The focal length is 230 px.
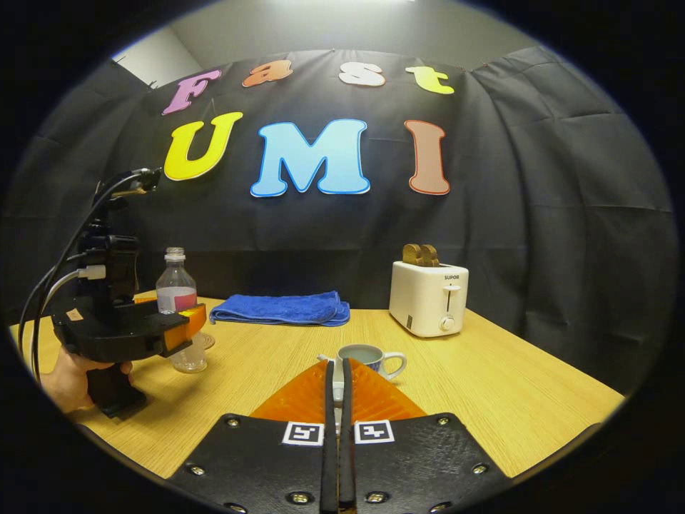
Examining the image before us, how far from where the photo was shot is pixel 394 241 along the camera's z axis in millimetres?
644

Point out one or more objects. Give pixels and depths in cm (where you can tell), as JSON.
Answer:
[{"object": "lidless teapot", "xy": [369, 358]}, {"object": "blue towel", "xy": [281, 308], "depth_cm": 53.0}, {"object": "white toaster", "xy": [429, 298], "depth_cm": 42.1}]

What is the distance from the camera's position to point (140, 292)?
591 mm

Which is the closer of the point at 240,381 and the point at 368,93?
the point at 240,381

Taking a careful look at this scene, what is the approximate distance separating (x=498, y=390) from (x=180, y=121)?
1241 mm

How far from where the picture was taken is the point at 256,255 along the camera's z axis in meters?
0.636

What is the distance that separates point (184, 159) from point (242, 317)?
2.082ft

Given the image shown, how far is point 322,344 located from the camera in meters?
0.416

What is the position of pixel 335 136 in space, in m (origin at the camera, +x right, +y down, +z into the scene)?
(-0.020, -0.419, 0.613)

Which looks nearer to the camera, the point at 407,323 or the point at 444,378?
the point at 444,378

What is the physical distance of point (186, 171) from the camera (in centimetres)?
58.8

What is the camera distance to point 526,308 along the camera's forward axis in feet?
1.663

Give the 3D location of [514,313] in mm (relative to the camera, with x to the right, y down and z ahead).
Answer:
(533, 190, 538)

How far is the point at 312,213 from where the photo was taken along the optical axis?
628mm

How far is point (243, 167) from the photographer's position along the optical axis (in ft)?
1.994

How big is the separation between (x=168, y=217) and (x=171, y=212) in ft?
0.081

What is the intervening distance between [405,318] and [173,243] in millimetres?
757

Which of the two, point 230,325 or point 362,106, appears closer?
point 230,325
